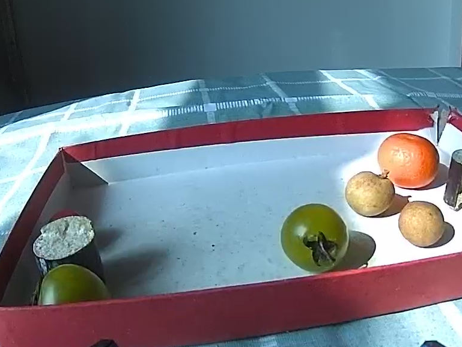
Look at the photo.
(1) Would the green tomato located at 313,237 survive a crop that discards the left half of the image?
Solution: yes
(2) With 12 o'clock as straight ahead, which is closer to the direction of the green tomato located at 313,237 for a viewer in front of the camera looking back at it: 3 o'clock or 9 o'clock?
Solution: 9 o'clock
